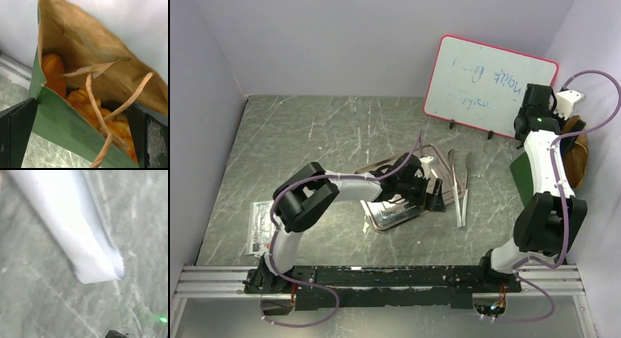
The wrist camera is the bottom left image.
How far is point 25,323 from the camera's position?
200mm

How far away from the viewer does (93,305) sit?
24.7cm

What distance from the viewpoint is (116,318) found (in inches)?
10.54

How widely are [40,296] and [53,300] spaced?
0.01 metres

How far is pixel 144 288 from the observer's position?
0.968ft

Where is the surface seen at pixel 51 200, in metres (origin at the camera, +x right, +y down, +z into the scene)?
(-0.016, -0.026, 0.181)

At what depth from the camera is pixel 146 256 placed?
296 millimetres

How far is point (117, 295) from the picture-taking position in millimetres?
268

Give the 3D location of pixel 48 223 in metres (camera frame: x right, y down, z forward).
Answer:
(-0.019, -0.016, 0.194)

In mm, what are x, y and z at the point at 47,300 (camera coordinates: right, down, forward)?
(-22, 28, 213)

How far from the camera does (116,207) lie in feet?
0.86

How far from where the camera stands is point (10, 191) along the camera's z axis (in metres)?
0.19

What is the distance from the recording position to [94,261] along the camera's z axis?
0.697ft

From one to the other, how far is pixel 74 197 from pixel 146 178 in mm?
120

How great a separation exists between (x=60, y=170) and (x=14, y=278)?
0.06 metres

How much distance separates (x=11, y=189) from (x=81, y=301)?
0.09 metres

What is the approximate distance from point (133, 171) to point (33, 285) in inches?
4.82
